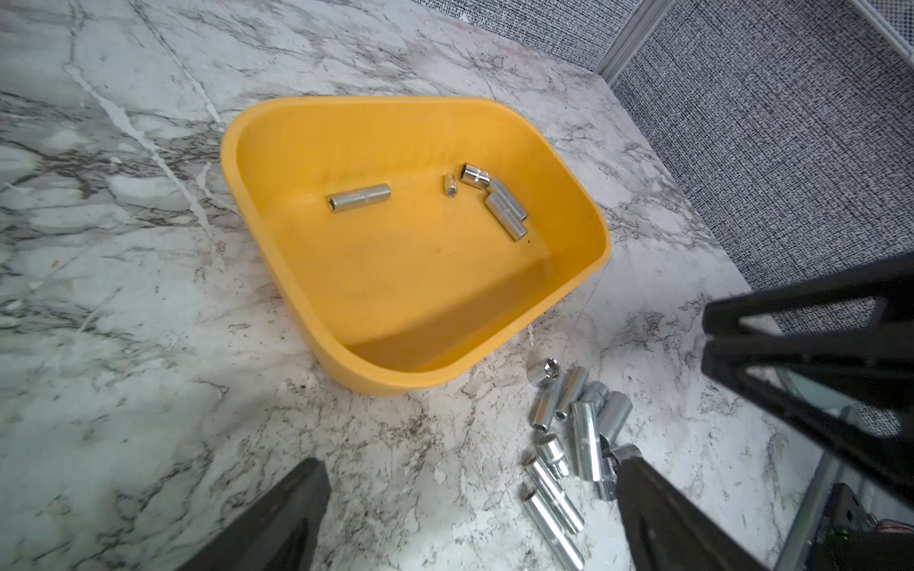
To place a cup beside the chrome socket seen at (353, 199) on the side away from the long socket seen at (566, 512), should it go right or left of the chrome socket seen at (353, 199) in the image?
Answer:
Left
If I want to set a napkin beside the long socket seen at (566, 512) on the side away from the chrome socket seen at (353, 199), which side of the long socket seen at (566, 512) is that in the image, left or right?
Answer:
Right
